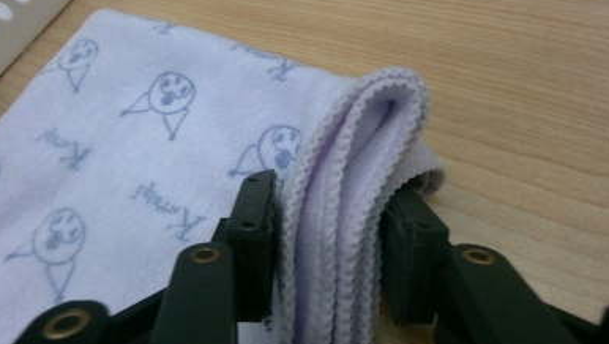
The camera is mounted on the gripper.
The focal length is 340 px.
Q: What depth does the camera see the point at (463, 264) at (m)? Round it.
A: I'd estimate 0.06 m.
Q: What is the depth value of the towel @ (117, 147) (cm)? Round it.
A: The towel @ (117, 147) sits about 12 cm away.
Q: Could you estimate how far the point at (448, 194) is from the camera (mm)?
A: The depth is 111 mm.
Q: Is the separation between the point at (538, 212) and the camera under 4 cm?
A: No
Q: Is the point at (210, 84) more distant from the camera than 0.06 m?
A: Yes
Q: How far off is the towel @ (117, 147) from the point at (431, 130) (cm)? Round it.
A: The distance is about 11 cm.
